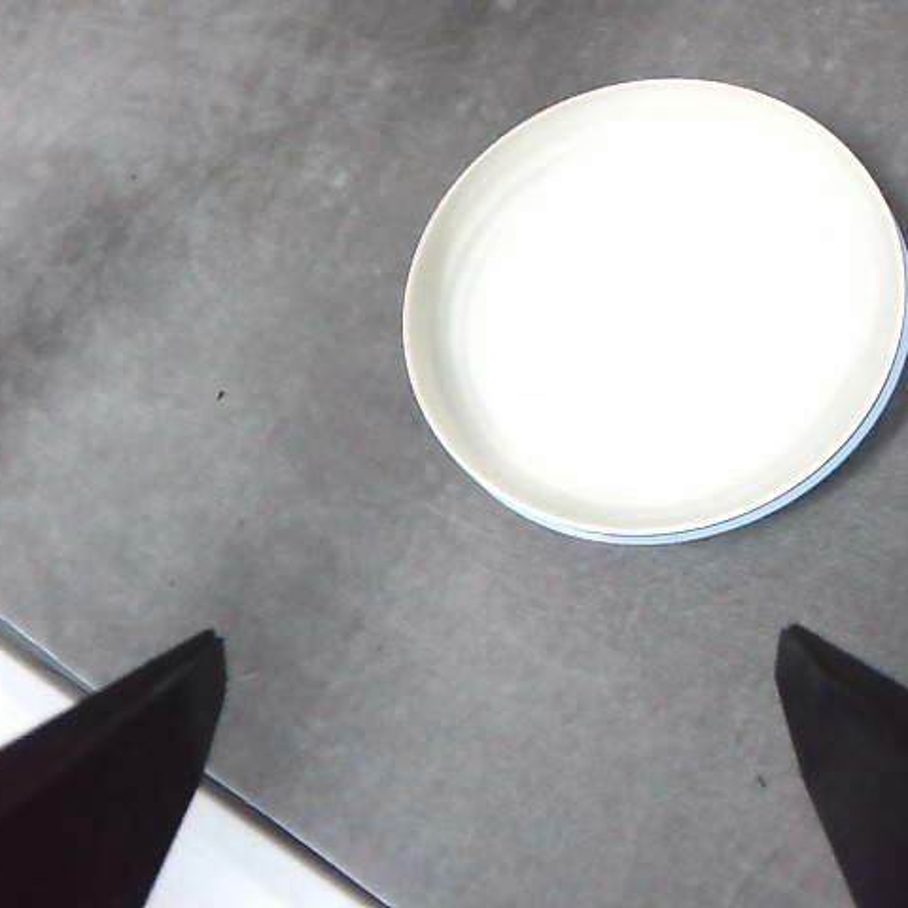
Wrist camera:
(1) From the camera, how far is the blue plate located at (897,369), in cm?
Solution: 31.7 cm
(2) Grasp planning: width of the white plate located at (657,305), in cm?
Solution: 20.4 cm
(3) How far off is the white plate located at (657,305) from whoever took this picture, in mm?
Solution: 377 mm
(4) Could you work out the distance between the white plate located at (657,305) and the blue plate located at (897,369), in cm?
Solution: 10.4 cm
